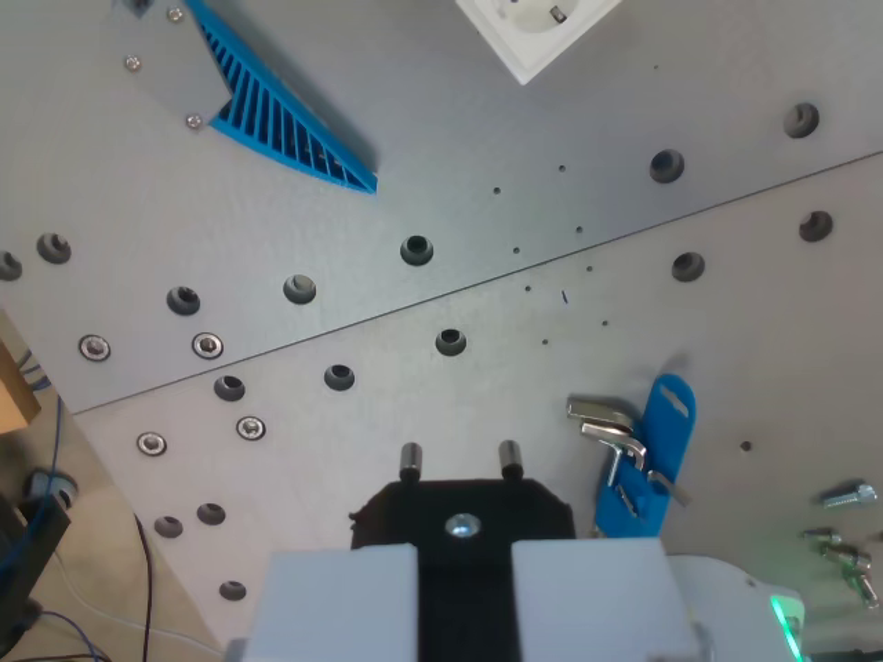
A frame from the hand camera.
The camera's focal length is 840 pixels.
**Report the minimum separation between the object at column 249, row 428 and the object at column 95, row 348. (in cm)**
8.3 cm

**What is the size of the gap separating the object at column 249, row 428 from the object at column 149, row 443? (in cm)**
4.4 cm

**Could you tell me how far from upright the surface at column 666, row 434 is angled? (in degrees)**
14°

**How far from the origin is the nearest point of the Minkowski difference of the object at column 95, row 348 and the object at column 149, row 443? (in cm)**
5.4 cm

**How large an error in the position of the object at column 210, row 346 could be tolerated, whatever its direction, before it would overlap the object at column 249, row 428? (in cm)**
4.4 cm

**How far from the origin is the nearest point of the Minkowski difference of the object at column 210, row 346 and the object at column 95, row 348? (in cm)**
4.7 cm

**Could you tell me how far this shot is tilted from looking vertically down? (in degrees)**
26°

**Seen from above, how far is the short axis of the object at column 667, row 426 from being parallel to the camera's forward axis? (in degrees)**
78°

